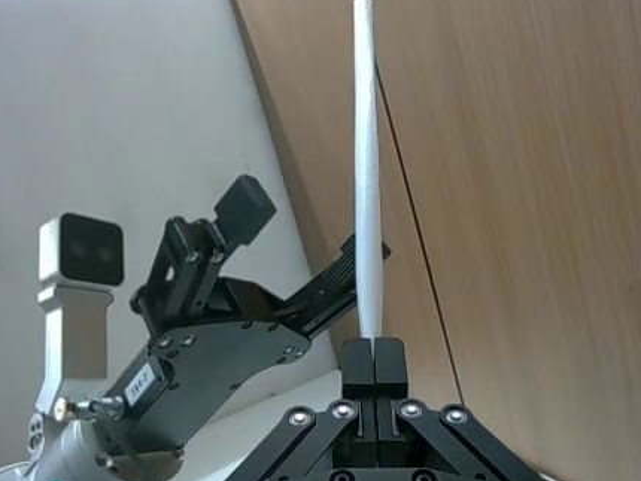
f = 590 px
closer to camera: pixel column 163, row 273 or pixel column 342, row 170? Reply in plain English. -> Pixel column 163, row 273 is closer.
Which is closer: pixel column 547, row 401, pixel column 185, row 160? Reply in plain English. -> Pixel column 547, row 401, it seems.
For this image, determine the depth of pixel column 170, row 75. Answer in centimetres. Reply in plain English. -> The camera is 93.4cm from pixel column 170, row 75.
please estimate depth for pixel column 236, row 161
Answer in centimetres. Reply in plain English. -> 97.9cm or so.
Can you tell how far pixel column 203, row 78 is from the camera, in centimetres? Reply in plain English. -> It's 95.4cm away.
In the actual world, pixel column 203, row 78 is how far from pixel column 185, row 160, in centimetres? Reply in plain English. -> Estimated: 13.4cm.
